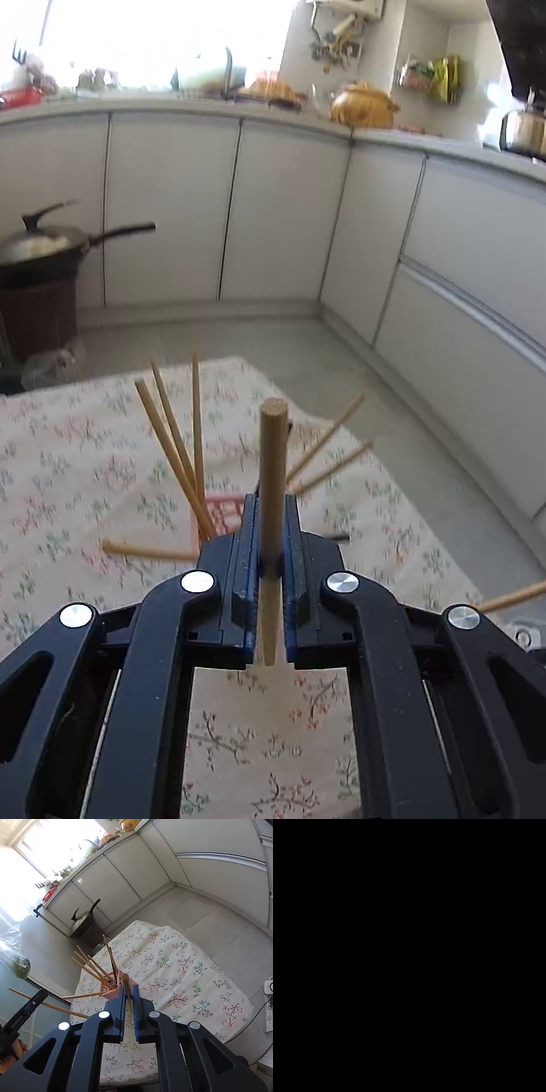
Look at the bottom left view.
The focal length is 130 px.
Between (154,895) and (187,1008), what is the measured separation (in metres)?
1.290

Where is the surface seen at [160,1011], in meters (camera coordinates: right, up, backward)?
(0.066, -0.151, -0.326)

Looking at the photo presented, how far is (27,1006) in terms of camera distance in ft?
0.429

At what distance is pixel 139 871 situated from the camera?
1.102 metres

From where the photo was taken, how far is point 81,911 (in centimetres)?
120.5

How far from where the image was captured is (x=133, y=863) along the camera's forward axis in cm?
103.5

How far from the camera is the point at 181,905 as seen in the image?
3.290ft

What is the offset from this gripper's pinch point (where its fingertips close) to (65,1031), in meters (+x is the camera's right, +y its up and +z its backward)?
(-0.036, -0.006, 0.070)

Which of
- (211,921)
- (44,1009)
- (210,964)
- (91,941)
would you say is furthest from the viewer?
(91,941)

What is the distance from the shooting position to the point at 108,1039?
0.216ft

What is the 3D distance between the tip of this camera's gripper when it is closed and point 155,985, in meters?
0.272

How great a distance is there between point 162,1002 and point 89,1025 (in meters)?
0.303

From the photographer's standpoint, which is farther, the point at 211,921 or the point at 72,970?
the point at 72,970

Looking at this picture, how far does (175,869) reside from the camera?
36.13 inches

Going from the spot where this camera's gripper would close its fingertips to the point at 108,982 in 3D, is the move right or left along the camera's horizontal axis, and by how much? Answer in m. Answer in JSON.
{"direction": "left", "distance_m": 0.082}

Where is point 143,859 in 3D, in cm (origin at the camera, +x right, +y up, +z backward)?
(8.6, 95.0, -101.8)

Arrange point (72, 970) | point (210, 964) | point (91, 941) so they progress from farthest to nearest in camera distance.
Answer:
1. point (91, 941)
2. point (72, 970)
3. point (210, 964)

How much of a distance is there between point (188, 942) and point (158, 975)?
150 millimetres

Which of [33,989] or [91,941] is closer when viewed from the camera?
[33,989]

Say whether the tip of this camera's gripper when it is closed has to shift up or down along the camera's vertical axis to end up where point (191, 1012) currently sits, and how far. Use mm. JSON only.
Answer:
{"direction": "down", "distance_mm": 99}

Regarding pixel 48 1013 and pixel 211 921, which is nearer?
pixel 48 1013

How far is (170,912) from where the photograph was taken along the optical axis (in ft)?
3.393

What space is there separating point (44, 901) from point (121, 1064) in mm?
1551

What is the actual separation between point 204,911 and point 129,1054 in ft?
3.112

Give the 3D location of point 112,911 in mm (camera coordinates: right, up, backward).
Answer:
(-252, 474, -1306)

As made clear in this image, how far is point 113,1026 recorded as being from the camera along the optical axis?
0.239ft

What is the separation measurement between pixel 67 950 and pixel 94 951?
29.1cm
